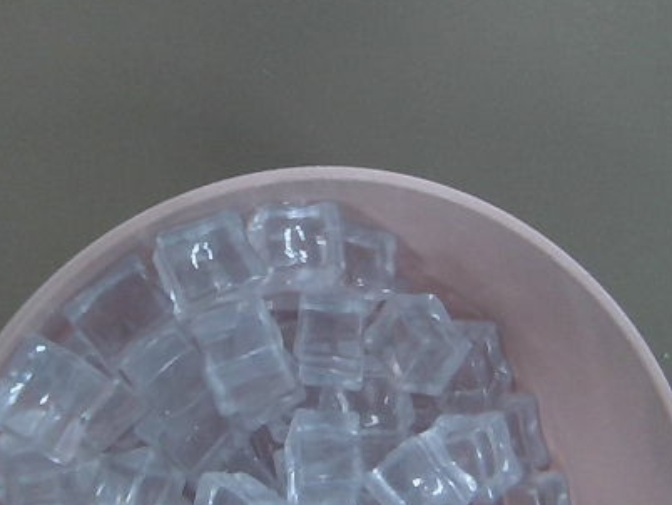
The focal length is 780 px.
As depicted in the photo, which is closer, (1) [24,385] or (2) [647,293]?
(1) [24,385]

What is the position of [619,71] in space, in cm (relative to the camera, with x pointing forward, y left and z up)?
(32.3, -11.4, 7.3)

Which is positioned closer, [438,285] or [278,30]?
[438,285]

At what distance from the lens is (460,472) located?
9.51 inches

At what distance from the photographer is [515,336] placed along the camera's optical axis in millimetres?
241

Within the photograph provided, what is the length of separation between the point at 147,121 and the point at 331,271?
107mm

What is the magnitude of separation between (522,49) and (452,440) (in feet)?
0.530

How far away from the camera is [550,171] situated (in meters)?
0.313

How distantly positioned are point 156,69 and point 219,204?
10.8 cm

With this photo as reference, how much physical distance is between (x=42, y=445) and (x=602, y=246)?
0.722 ft

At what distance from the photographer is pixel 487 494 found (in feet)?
0.792

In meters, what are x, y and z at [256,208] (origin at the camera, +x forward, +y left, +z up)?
(0.209, 0.021, 0.012)

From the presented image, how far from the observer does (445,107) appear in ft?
1.008

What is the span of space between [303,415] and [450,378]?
4.7 centimetres

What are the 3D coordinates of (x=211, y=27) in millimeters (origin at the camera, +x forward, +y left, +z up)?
(293, 47, 86)

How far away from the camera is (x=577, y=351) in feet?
0.757

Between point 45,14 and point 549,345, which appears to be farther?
point 45,14

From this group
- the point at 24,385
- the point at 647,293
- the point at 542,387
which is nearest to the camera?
the point at 24,385

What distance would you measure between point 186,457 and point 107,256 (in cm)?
6.5

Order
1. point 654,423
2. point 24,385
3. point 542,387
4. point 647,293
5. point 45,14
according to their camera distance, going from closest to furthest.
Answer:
point 24,385 < point 654,423 < point 542,387 < point 45,14 < point 647,293

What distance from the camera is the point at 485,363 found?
244mm

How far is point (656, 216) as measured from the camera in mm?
319

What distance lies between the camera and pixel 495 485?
0.242 metres
